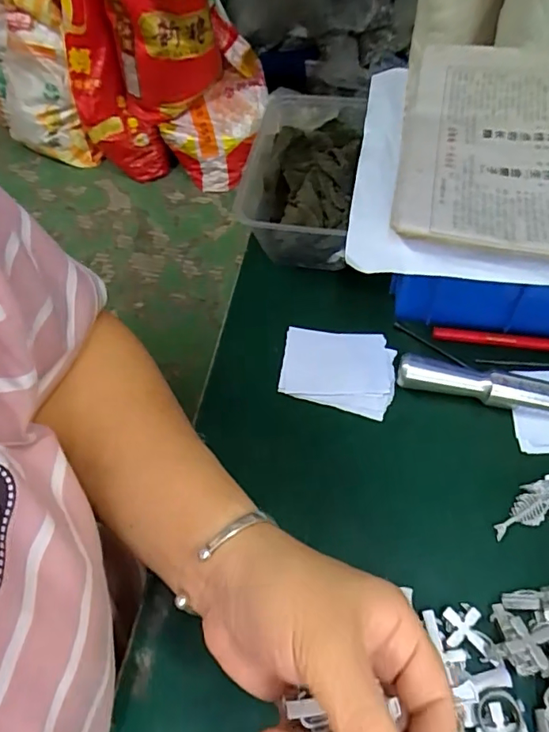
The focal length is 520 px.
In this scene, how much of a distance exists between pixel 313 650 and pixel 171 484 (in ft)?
0.329

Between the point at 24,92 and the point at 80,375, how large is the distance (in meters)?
2.074

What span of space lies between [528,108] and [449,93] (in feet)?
0.177

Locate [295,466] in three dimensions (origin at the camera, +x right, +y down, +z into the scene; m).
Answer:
(0.013, 0.064, 0.330)

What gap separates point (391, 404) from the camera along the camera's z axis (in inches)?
14.05

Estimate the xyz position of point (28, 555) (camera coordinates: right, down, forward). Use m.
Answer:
(-0.088, 0.068, 0.184)

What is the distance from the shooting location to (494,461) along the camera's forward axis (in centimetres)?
33.3

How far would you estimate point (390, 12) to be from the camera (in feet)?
5.194

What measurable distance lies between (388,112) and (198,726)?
1.350 feet

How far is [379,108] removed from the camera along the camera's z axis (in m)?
0.391

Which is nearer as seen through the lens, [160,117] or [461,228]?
[461,228]

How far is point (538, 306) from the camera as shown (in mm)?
356

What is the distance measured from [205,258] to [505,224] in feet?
4.172

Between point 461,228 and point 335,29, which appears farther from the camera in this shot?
point 335,29

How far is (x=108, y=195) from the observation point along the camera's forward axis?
1778 mm

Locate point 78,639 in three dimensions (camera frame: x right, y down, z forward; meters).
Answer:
(-0.075, 0.104, 0.197)

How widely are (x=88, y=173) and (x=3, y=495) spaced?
1911 millimetres

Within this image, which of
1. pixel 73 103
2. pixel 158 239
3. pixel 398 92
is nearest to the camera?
pixel 398 92

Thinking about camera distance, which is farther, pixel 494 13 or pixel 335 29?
pixel 335 29

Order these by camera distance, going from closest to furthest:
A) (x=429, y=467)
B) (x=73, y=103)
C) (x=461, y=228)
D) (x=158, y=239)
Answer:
(x=461, y=228)
(x=429, y=467)
(x=158, y=239)
(x=73, y=103)

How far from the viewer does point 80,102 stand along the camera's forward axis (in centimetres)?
178.3

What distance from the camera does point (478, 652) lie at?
27.3cm

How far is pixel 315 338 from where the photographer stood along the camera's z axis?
0.389m
